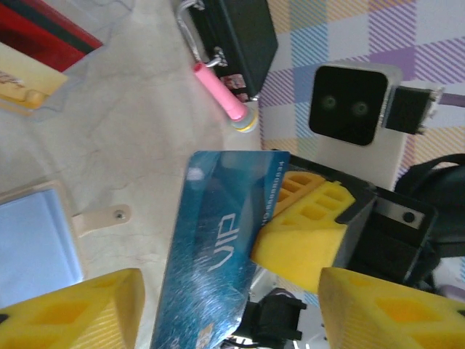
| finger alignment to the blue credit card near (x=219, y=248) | Left by 0cm, then up by 1cm |
